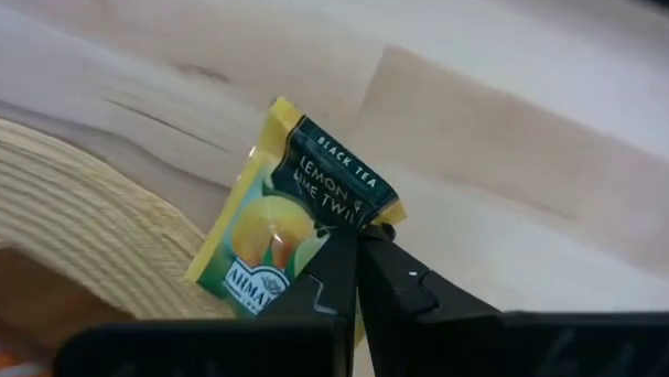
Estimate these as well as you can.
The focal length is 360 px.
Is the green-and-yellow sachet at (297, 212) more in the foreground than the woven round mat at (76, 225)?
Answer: Yes
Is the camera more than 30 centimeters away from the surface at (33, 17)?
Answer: No
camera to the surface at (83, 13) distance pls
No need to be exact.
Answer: Roughly 14 centimeters
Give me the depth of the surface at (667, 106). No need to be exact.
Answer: Roughly 14 centimeters
